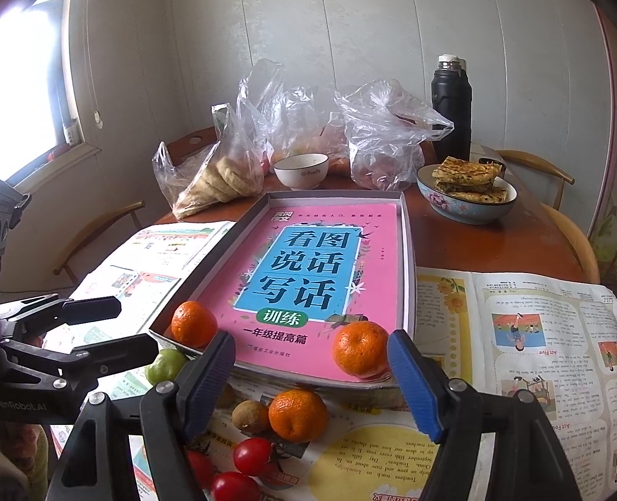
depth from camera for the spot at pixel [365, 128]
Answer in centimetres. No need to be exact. 43 centimetres or so.
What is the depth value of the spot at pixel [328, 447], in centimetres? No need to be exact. Its depth is about 14 centimetres.
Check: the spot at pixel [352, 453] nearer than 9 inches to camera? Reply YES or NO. YES
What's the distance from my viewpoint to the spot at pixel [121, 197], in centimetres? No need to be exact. About 94 centimetres.
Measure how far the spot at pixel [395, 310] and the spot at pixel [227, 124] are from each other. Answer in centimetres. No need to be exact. Straight line: 41 centimetres.
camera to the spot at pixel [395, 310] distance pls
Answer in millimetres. I'd say 221 millimetres.
